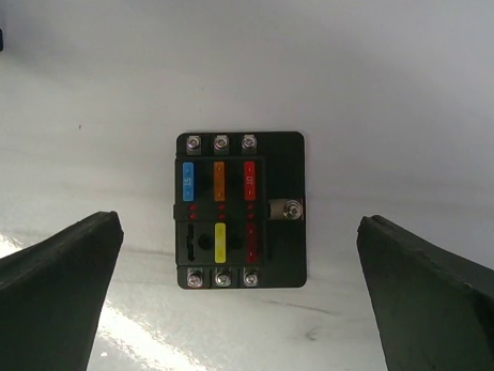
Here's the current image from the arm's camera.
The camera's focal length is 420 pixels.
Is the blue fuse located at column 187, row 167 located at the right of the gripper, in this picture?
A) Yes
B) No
B) No

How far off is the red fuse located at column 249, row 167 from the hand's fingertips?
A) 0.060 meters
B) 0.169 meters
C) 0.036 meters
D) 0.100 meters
A) 0.060 meters

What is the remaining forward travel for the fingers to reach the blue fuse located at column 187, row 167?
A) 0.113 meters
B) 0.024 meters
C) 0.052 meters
C) 0.052 meters

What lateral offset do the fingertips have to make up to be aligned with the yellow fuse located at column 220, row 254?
0.007 meters to the left

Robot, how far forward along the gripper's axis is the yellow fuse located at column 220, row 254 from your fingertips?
0.018 meters

